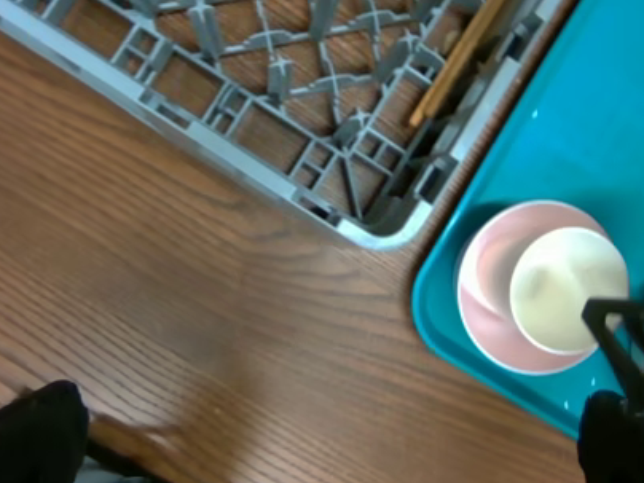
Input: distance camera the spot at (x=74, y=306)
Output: 14.8 in
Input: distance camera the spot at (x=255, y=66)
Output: 14.4 in
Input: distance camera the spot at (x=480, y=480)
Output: 16.2 in
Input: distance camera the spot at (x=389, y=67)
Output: 14.3 in
